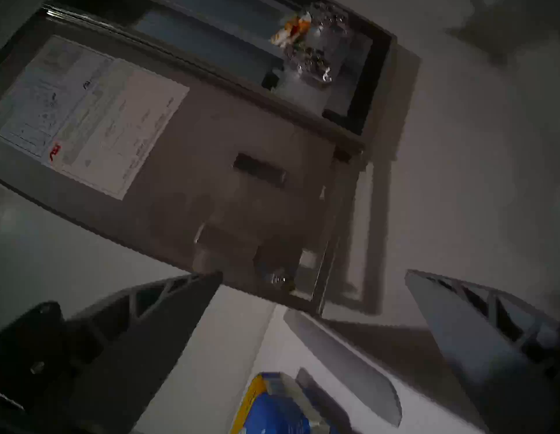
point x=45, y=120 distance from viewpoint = 375 millimetres
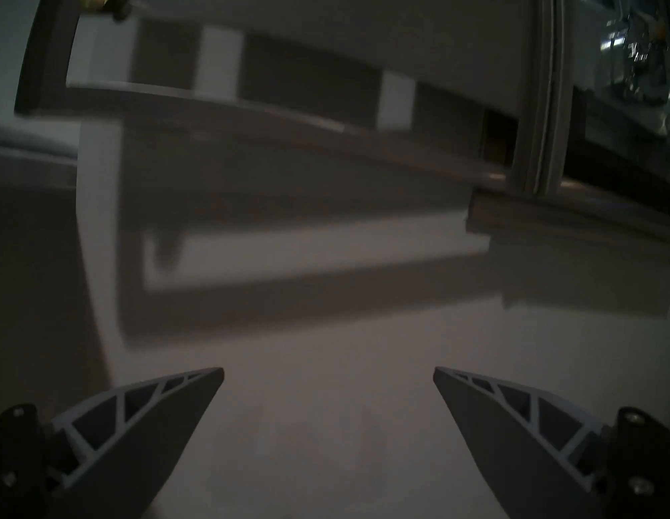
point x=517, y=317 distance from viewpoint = 278 millimetres
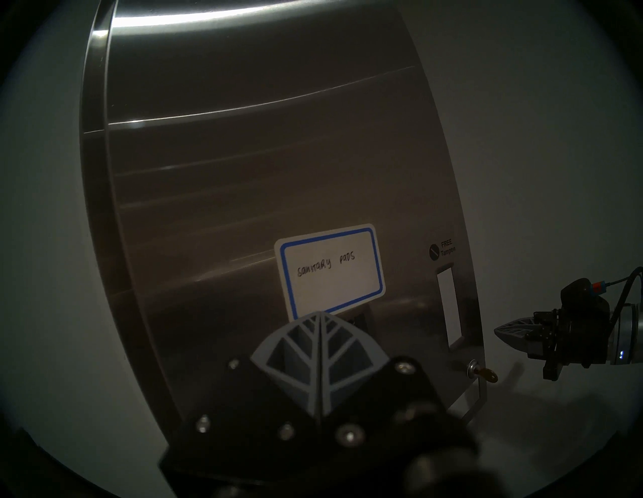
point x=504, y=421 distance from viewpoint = 487 millimetres
